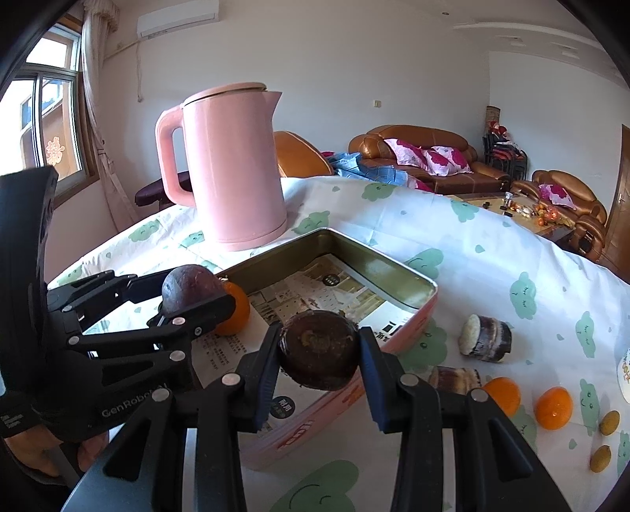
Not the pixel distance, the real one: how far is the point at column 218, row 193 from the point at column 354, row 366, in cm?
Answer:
About 28.7 cm, straight-line.
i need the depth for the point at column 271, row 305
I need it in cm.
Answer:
The depth is 23.9 cm.
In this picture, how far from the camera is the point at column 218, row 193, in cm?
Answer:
The depth is 29.6 cm.
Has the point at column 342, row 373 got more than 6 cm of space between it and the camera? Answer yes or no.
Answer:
yes
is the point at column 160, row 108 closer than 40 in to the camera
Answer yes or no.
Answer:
no
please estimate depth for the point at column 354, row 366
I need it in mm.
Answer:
Roughly 103 mm.
